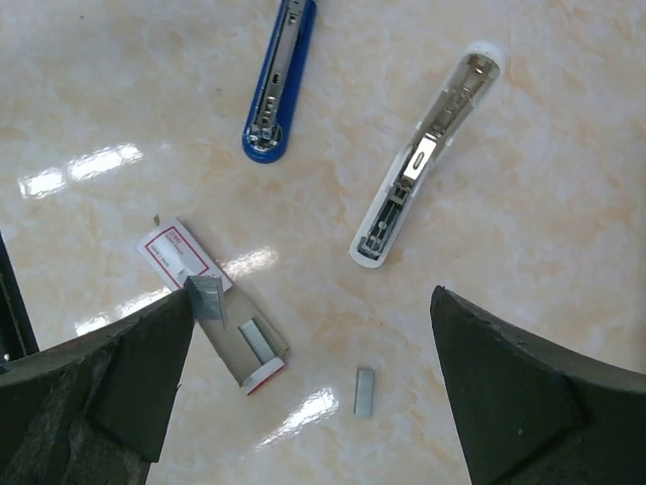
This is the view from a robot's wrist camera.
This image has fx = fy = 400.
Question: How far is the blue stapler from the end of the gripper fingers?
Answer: 7.7 inches.

